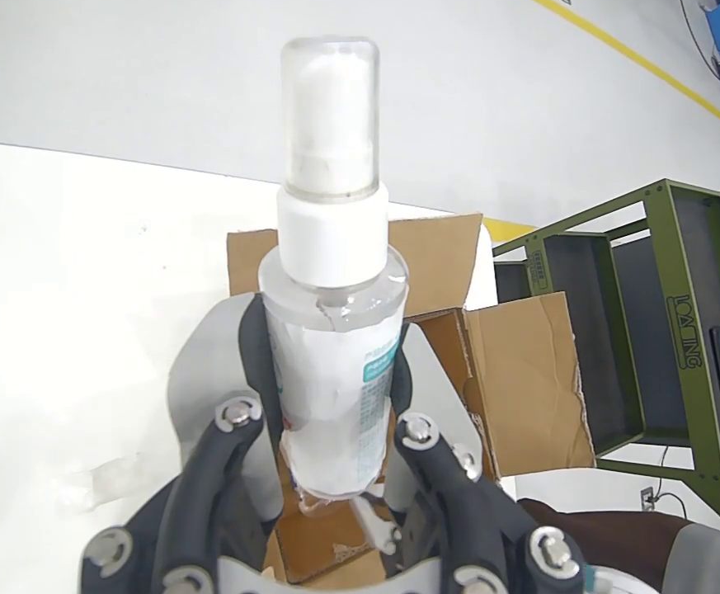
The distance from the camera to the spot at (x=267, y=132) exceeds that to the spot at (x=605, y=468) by 35 centimetres.
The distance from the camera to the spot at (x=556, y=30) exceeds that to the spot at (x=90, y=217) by 196 centimetres.
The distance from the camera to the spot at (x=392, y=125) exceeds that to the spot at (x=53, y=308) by 118 centimetres.
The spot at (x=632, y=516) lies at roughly 81 centimetres from the camera.
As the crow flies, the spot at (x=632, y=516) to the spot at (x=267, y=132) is 145 centimetres.
